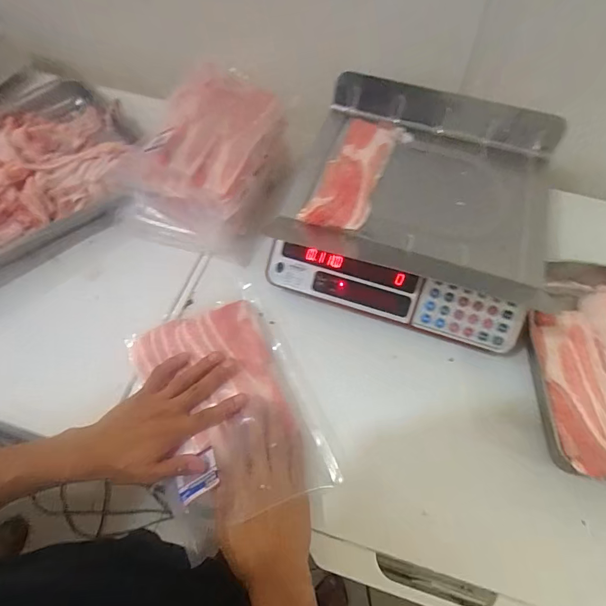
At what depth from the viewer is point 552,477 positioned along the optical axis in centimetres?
49.4

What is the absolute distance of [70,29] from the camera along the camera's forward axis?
2.692 feet

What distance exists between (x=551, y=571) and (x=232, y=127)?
0.706 meters

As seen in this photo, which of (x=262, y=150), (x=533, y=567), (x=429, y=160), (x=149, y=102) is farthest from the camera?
(x=149, y=102)

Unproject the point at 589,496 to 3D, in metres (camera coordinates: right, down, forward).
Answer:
(0.338, 0.229, 0.478)

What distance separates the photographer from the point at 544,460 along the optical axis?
0.504 m

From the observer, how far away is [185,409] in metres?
0.495

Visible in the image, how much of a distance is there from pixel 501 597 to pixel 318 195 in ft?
1.710

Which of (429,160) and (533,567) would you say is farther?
(429,160)

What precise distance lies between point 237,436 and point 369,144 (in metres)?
0.447

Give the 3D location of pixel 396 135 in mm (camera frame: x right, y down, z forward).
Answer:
(144, -259, 624)

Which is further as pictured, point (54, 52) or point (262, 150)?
point (54, 52)

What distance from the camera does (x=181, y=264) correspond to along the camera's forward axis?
61.9cm

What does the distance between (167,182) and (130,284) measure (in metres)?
0.163

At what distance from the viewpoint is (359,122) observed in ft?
2.072

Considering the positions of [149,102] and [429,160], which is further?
[149,102]

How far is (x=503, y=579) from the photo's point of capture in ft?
1.455

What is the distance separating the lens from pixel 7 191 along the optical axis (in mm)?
605

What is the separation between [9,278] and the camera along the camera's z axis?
23.74 inches

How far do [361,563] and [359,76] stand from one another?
671 millimetres

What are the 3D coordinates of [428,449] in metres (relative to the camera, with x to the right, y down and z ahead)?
(0.162, 0.189, 0.521)

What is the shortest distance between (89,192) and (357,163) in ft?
1.400

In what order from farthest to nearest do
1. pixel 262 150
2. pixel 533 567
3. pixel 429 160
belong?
1. pixel 262 150
2. pixel 429 160
3. pixel 533 567
